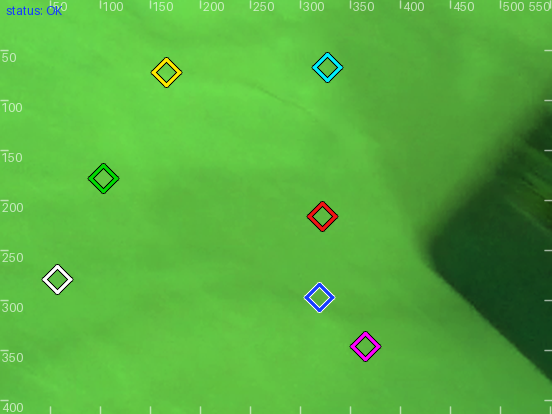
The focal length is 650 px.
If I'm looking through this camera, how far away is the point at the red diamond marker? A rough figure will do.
~0.25 m
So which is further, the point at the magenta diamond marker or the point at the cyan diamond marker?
the point at the cyan diamond marker
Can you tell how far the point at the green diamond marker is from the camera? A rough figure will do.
~0.24 m
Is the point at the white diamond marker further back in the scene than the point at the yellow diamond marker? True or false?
false
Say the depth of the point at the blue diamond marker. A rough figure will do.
~0.23 m
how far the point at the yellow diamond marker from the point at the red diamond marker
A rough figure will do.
~0.08 m
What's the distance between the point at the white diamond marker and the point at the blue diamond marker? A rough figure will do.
~0.09 m
